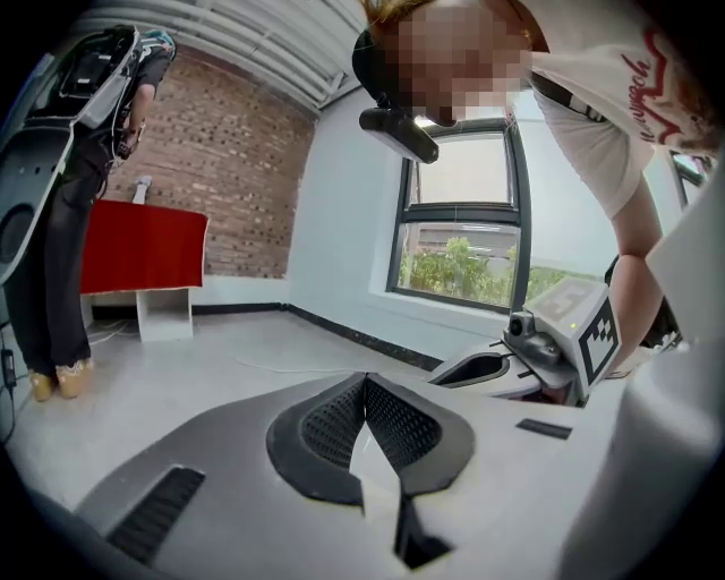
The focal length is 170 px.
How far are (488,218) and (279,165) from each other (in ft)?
6.64

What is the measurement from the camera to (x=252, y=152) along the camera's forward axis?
1229mm

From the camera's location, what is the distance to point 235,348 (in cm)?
79.3

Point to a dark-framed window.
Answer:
[459,227]

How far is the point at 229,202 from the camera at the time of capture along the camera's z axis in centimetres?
120.8

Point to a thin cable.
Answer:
(283, 370)

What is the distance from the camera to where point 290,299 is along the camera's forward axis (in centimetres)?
176.8

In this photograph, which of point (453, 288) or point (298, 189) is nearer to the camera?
point (453, 288)

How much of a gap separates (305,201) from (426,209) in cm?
127.1

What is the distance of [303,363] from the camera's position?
81.4cm

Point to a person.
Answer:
(51, 248)

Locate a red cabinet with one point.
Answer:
(142,244)

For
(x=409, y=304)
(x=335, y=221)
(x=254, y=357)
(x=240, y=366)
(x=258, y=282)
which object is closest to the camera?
(x=240, y=366)

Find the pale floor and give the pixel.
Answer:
(204, 368)

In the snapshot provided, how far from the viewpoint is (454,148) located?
1.13m

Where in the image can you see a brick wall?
[244,159]

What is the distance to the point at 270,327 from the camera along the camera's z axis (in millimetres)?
1197

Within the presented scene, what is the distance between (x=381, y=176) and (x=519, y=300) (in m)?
1.26

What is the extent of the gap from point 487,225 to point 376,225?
788 mm

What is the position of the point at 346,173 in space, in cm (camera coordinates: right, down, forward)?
(-17.3, -99.7, 134.4)

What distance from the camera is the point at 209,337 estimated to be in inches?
32.46

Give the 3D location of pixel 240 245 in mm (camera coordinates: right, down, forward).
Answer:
(-1181, -390, 1381)

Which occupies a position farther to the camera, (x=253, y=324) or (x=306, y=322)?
(x=306, y=322)
